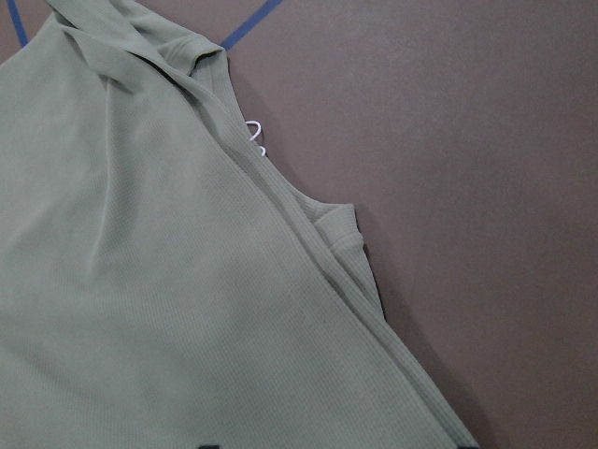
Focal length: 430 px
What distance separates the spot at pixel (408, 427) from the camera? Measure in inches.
7.7 in
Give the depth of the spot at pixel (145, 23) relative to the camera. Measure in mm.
356 mm
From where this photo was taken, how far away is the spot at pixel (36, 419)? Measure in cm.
28.1 cm
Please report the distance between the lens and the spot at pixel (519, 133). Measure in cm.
21.3 cm
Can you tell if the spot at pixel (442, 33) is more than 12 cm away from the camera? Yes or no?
Yes
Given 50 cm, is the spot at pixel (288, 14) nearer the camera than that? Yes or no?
Yes
